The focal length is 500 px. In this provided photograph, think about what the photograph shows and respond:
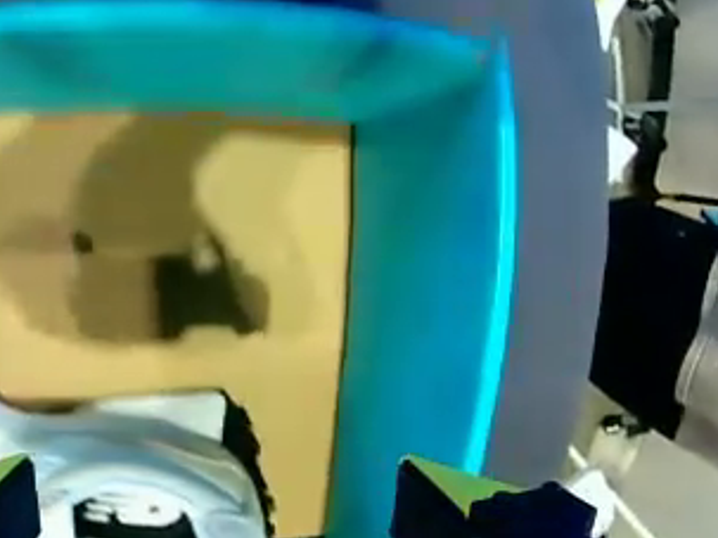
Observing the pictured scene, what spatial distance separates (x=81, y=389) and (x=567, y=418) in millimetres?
387

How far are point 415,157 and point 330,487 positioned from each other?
0.220 m

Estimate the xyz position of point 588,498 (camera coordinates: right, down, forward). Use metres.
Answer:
(0.592, 0.530, 1.035)

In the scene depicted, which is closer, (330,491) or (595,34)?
(330,491)

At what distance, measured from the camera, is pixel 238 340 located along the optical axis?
279mm

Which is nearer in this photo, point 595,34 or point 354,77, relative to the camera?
point 354,77

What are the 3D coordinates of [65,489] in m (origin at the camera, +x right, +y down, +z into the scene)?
(-0.118, 0.095, 0.169)

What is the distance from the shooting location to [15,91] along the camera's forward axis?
0.166 meters

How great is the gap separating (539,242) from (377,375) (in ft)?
0.571

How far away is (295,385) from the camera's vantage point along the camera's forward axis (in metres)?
0.297

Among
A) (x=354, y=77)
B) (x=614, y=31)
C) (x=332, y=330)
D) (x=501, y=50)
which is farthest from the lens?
(x=614, y=31)

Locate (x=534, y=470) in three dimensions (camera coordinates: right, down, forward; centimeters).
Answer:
(16.6, 17.2, 40.4)

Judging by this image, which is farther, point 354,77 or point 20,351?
point 20,351

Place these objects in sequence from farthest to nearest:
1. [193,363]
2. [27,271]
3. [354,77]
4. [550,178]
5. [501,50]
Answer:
[550,178]
[193,363]
[27,271]
[354,77]
[501,50]

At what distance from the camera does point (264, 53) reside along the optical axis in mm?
154

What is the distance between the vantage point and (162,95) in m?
0.213

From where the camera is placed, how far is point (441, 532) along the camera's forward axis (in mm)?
91

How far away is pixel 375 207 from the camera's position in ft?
0.870

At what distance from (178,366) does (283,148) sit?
5.40 inches

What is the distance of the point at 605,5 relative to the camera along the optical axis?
134.0 cm

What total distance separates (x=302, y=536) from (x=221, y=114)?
28.3 cm

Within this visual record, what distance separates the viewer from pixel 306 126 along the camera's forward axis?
0.904ft

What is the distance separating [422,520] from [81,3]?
0.157 metres
